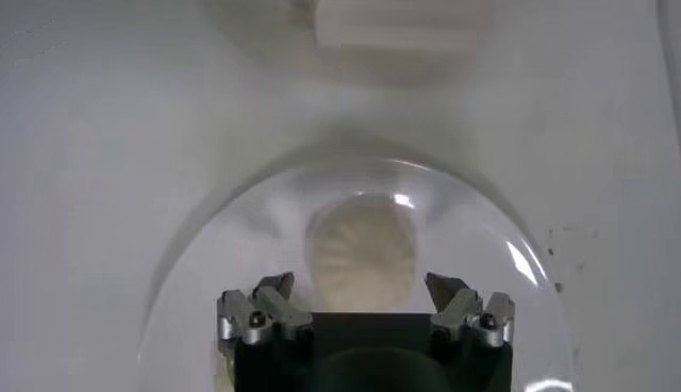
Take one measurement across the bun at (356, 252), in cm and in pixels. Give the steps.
True span ~ 8.4 cm
Edges: (305, 252), (416, 252)
Apparent span = 416 - 305 = 111 px
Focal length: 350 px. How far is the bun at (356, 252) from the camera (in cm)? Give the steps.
Depth = focal length * true span / apparent span = 350 * 8.4 / 111 = 26.5 cm
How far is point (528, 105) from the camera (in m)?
0.299
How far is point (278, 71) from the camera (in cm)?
27.4
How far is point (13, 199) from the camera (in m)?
0.242
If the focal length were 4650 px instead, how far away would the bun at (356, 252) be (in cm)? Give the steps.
Depth = focal length * true span / apparent span = 4650 * 8.4 / 111 = 351.9 cm
